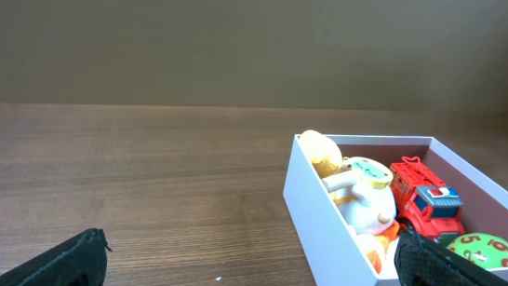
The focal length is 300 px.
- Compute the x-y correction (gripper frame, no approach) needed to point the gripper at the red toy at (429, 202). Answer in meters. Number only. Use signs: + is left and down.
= [-0.181, 0.124]
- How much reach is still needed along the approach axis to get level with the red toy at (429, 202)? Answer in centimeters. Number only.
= 17.7
